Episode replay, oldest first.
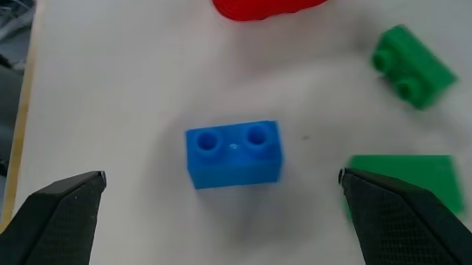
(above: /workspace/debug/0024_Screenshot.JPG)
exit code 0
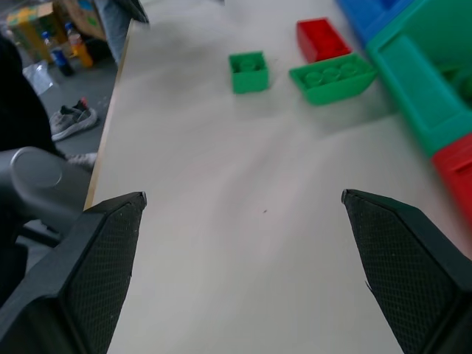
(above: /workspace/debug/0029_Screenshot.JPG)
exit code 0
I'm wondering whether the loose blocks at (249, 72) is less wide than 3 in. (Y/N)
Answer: Y
